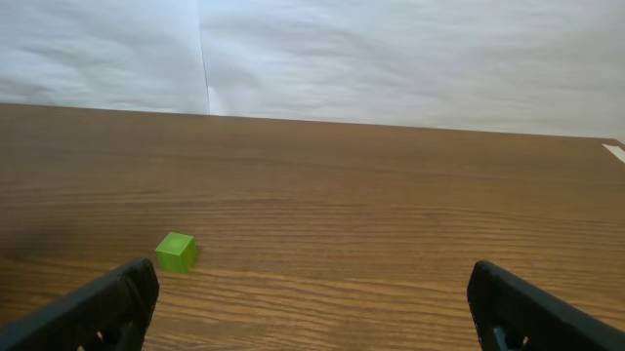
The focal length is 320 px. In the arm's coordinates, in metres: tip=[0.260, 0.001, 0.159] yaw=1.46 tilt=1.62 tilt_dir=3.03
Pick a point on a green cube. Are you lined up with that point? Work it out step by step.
Green cube: at (176, 251)
Spot straight below the gripper: below the image
Error right in the image ≈ -0.133 m
Error up in the image ≈ 0.141 m
Image right, in the arm's axes = (cos(yaw), sin(yaw)) = (cos(1.46), sin(1.46)) = (0.111, 0.994)
Image up, in the arm's axes = (-sin(yaw), cos(yaw)) = (-0.994, 0.111)
Move = error right × image right + error up × image up = -0.133 × (0.111, 0.994) + 0.141 × (-0.994, 0.111) = (-0.155, -0.117) m
Target = tip + move = (0.260, 0.001) + (-0.155, -0.117) = (0.105, -0.116) m
Distance to move = √((-0.155)² + (-0.117)²) = 0.194 m
Lined up (within 0.02 m)? 0.194 ≥ 0.02, so no
